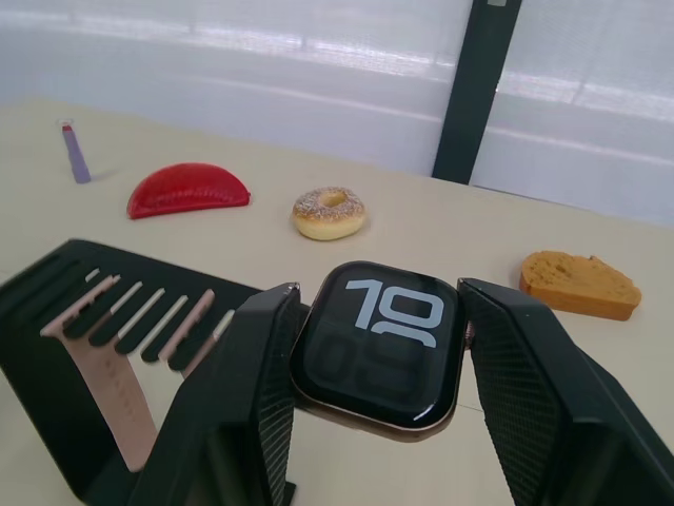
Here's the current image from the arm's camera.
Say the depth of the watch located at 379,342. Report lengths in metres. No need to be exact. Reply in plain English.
The z-distance from the camera to the watch located at 379,342 is 0.09 metres.

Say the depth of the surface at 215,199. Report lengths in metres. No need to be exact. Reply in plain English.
The z-distance from the camera to the surface at 215,199 is 0.50 metres.

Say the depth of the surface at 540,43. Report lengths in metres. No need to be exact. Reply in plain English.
The z-distance from the camera to the surface at 540,43 is 0.62 metres.

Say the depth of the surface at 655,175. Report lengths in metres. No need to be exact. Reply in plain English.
The z-distance from the camera to the surface at 655,175 is 0.66 metres.

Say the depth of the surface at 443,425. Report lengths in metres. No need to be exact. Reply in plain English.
The z-distance from the camera to the surface at 443,425 is 0.08 metres.

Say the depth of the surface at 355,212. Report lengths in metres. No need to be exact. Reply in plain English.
The z-distance from the camera to the surface at 355,212 is 0.47 metres.

